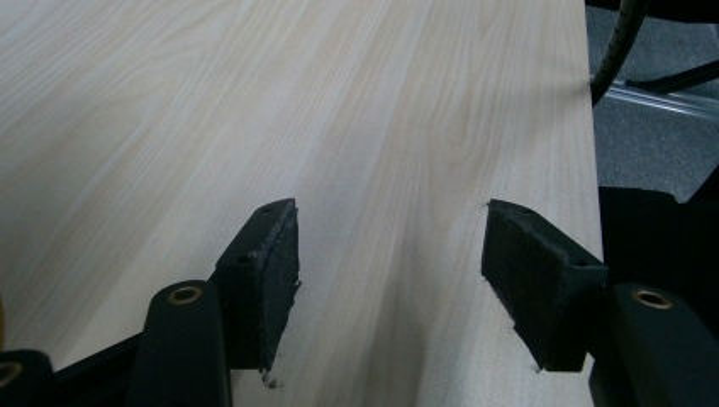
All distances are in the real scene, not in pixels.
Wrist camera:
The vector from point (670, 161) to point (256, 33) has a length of 1354 mm.
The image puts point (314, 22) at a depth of 243 mm.
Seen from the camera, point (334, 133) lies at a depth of 192 mm.
